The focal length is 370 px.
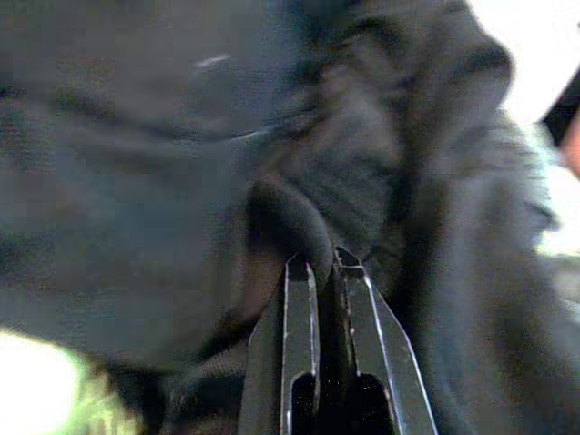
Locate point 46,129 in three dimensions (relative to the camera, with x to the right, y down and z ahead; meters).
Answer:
(-0.060, -0.022, 0.092)

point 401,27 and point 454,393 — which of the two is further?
point 401,27

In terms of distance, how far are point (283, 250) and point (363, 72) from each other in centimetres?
6.9

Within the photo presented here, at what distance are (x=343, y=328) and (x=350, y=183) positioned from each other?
0.164 feet

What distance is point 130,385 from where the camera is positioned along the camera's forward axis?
0.088m

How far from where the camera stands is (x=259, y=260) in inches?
3.85

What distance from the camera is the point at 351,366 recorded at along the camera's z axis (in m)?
0.063

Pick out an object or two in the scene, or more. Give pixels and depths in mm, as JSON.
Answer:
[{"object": "black fabric", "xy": [162, 163], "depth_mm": 100}]

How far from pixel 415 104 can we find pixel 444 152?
0.066ft

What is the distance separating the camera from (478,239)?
0.334 feet

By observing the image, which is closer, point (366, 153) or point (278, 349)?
point (278, 349)

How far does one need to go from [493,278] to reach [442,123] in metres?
0.049

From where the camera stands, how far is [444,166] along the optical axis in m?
0.109

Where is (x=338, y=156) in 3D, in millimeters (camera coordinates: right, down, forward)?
(14, -18, 110)

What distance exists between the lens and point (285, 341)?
67mm

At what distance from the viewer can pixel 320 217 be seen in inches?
4.15

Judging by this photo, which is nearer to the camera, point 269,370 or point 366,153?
point 269,370

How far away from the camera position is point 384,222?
0.109m
